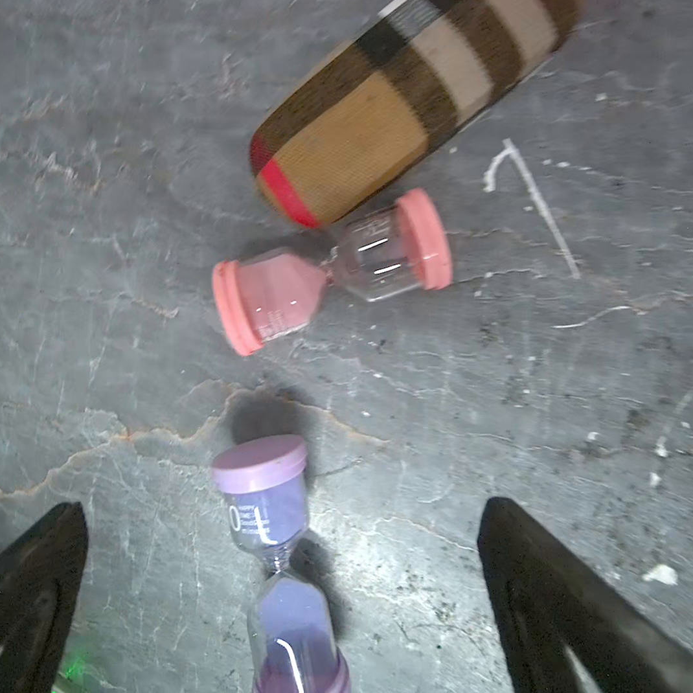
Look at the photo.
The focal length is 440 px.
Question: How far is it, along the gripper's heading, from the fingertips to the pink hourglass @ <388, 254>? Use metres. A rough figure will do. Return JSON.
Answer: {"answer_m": 0.11}

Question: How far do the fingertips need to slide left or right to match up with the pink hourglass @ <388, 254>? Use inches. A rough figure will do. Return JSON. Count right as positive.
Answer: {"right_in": 2}

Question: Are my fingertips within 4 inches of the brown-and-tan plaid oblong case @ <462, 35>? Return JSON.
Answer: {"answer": false}

